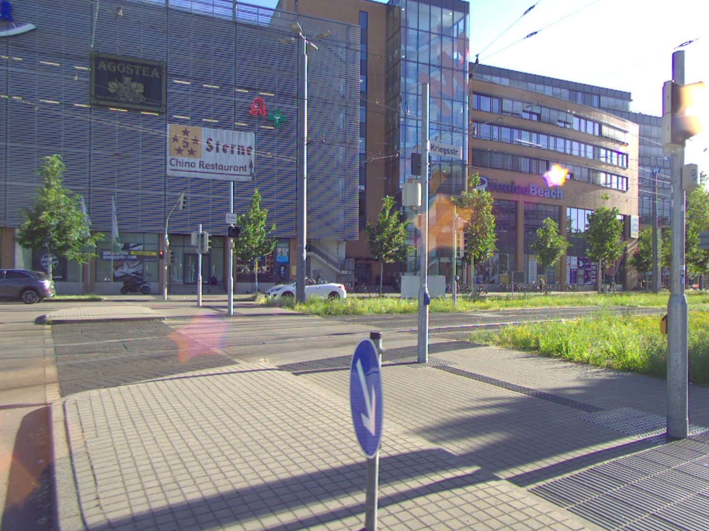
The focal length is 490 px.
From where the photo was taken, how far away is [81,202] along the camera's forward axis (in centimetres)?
3504

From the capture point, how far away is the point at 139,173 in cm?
3842

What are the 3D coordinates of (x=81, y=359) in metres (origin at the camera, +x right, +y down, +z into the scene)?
(-4.48, 1.49, 8.01)

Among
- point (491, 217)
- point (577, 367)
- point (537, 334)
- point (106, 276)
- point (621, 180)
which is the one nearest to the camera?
point (577, 367)

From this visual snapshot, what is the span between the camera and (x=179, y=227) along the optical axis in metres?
39.2

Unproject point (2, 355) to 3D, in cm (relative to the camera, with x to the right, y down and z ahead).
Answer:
(-595, 146, 821)

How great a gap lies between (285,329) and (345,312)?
5.52 meters

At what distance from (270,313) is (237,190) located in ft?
85.7

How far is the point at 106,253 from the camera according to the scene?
37853 mm

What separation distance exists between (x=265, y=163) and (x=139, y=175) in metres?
10.1

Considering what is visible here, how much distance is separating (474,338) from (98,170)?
35.4m

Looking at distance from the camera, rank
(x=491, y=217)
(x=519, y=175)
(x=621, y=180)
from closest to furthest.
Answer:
(x=491, y=217) < (x=519, y=175) < (x=621, y=180)

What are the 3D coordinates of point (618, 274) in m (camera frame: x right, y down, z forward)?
(38.30, 1.33, 72.14)

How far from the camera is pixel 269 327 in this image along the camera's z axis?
42.2ft

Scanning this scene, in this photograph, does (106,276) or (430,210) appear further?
(430,210)

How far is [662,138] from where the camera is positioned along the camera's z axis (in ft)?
14.6

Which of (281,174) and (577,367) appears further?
(281,174)

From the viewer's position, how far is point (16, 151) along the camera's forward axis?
1390 inches

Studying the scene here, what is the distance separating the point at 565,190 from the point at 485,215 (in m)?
41.9

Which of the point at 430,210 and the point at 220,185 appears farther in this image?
the point at 430,210

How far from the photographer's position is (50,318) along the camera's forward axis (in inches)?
535

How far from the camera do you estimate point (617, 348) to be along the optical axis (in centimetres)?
792

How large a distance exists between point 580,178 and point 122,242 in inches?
2186
